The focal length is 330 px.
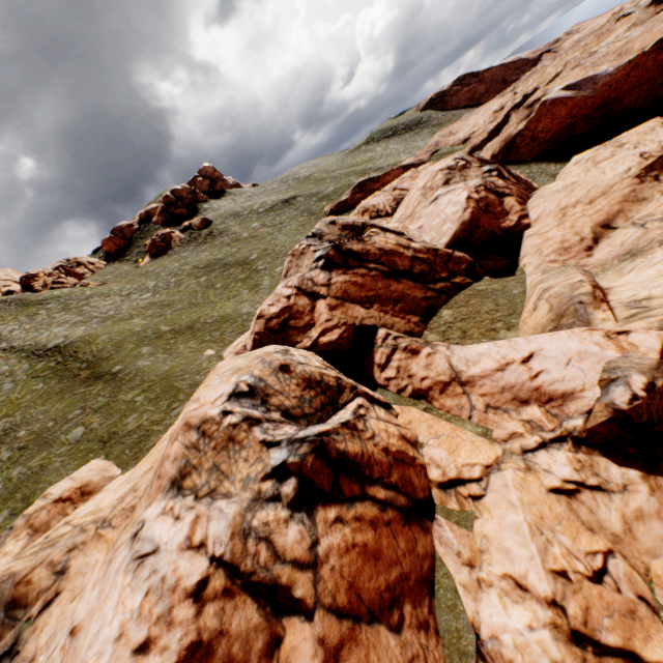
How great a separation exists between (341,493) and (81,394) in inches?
1026

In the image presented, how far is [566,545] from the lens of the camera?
10.1 meters

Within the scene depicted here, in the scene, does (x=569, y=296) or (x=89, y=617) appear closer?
(x=89, y=617)

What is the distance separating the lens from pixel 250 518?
938 cm

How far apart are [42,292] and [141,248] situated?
17930 millimetres

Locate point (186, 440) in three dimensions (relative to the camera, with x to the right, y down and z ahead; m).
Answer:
(-5.19, 3.93, 11.91)

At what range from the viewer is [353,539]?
32.8 feet

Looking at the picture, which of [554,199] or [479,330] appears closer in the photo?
[479,330]

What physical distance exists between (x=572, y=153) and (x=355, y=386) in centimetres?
3890

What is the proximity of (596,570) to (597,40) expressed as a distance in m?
76.6

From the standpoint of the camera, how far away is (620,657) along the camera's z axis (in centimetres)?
804

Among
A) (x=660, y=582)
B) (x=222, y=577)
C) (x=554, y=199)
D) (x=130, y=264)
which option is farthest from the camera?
(x=130, y=264)

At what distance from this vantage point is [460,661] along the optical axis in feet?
30.8

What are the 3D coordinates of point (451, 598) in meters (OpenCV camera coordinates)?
(3.81, 8.49, 10.55)

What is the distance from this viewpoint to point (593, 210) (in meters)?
22.4

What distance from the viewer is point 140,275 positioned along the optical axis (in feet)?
170

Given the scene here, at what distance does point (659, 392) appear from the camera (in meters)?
11.3

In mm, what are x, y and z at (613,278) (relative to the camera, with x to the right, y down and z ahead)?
(15554, -2940, 18266)

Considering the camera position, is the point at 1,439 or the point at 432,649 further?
the point at 1,439

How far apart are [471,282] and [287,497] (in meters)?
19.7

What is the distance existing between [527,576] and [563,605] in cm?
92

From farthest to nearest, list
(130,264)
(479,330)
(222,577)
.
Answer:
(130,264)
(479,330)
(222,577)

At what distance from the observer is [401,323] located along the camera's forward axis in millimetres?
21188
